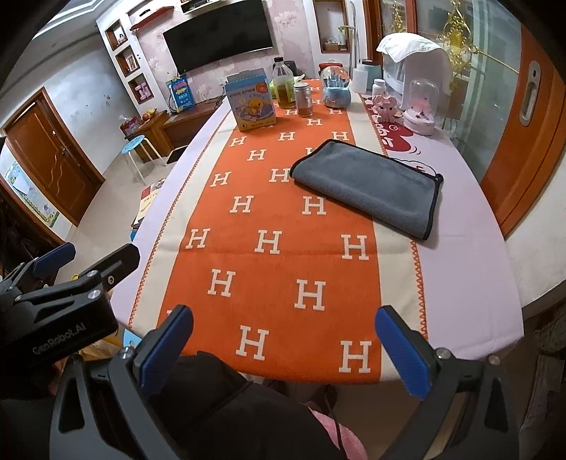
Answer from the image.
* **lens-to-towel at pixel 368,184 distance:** 0.398 m
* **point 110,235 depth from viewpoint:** 1.688 m
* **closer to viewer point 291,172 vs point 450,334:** point 450,334
